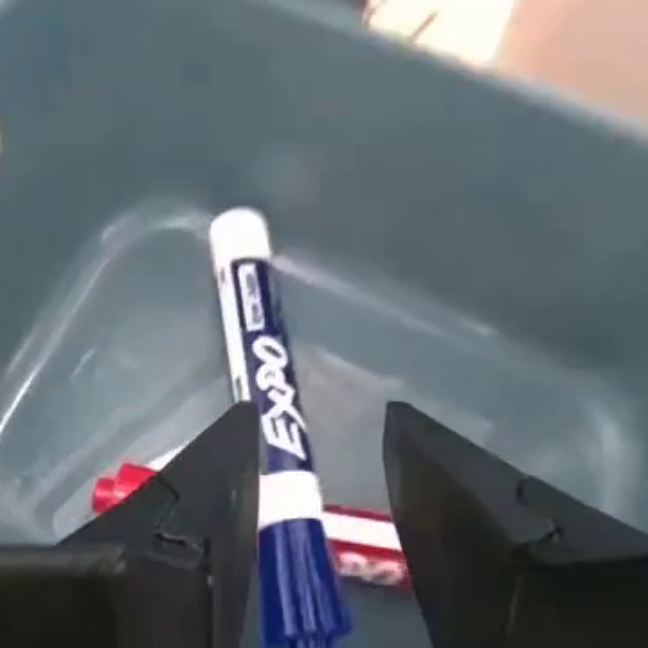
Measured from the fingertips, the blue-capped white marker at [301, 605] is 1.4 in away.
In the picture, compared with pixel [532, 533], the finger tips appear higher.
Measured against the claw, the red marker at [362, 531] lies right.
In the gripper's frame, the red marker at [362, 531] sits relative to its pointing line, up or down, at 1.5 in down.
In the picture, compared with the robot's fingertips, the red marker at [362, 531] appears lower.
